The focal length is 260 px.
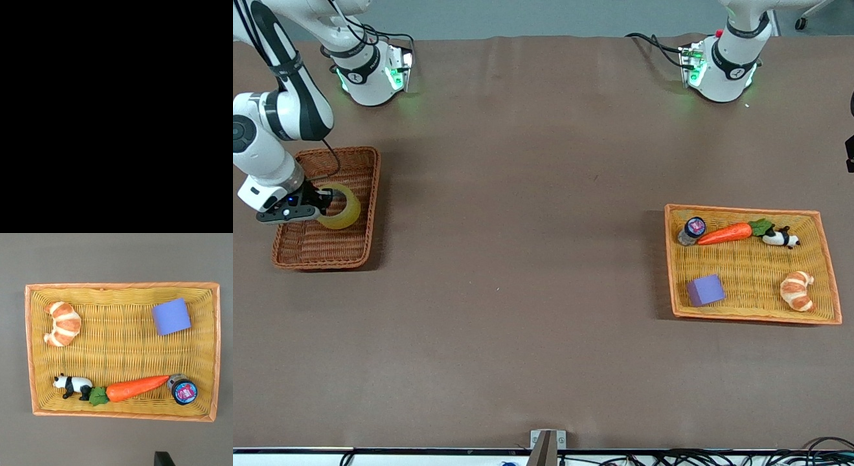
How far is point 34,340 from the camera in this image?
56.7cm

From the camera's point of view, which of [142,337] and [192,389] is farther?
[142,337]

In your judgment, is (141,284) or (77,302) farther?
(77,302)

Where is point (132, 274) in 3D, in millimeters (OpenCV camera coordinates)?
(35, -167, 605)

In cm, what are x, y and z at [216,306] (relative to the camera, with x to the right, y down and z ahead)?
(19.5, -8.5, 54.2)

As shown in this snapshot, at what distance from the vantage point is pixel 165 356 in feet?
1.999

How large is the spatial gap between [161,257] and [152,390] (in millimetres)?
297

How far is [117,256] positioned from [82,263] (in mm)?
79

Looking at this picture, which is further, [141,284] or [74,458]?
[74,458]

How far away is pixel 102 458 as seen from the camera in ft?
2.078

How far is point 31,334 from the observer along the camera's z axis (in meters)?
0.560

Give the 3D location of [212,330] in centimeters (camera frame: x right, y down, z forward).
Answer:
(19.2, -3.7, 55.2)

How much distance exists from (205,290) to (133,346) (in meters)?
0.187

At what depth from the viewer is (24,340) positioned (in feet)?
2.026

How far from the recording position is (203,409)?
1.882 ft

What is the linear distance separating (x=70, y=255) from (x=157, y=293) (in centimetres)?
21.7

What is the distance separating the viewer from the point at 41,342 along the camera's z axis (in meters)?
0.588

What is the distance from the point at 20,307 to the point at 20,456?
0.376 meters

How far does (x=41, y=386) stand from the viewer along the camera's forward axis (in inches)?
22.99

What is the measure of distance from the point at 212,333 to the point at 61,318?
31.3 centimetres

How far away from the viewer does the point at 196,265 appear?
60.2 cm
